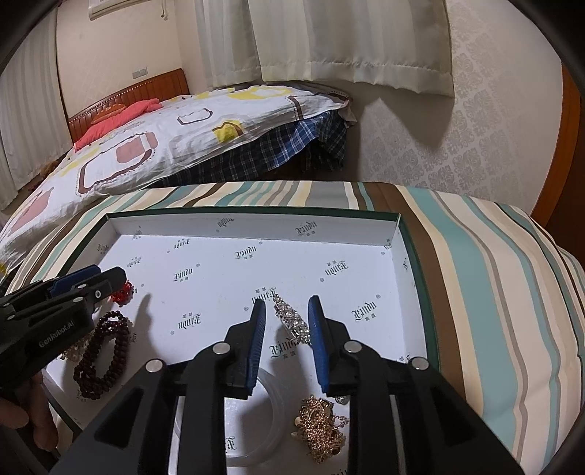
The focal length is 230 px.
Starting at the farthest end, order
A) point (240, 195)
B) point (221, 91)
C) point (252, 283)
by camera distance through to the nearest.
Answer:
1. point (221, 91)
2. point (240, 195)
3. point (252, 283)

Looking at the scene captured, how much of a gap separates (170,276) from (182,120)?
63.4 cm

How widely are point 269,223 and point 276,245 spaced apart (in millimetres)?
21

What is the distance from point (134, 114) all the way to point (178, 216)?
2.00 metres

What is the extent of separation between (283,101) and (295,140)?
5.76 inches

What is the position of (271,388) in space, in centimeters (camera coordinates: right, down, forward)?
(-0.8, 8.1, 11.3)

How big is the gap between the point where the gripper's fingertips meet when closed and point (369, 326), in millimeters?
58

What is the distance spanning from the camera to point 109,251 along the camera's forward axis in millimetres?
218

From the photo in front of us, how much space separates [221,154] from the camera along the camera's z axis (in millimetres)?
557

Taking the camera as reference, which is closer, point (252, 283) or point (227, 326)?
point (227, 326)

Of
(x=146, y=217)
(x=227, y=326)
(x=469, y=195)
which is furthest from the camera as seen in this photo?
(x=469, y=195)

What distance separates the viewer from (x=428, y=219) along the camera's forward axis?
0.705 ft

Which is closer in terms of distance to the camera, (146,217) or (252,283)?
(252,283)

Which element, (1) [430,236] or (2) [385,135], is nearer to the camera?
(1) [430,236]

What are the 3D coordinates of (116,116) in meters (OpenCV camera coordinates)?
(-1.510, -1.201, 1.289)

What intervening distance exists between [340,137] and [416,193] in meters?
0.63

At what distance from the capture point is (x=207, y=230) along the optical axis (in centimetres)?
20.9

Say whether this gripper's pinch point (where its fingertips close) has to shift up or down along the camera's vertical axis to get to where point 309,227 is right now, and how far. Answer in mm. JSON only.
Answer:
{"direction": "up", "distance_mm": 56}

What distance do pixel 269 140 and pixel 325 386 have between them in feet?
2.25

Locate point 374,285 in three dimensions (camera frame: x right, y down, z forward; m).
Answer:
(0.068, 0.027, 0.160)

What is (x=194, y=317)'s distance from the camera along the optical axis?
153 millimetres

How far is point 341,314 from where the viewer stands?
14.7 cm

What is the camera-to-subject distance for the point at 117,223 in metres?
0.23

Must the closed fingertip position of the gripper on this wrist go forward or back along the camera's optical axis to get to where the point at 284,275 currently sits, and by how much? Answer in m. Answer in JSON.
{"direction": "forward", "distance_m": 0.046}

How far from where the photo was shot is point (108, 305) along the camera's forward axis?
0.16m

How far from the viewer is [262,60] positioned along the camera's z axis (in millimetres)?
798

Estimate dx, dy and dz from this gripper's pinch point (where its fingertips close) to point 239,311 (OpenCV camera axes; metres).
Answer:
(-0.034, 0.008, 0.026)
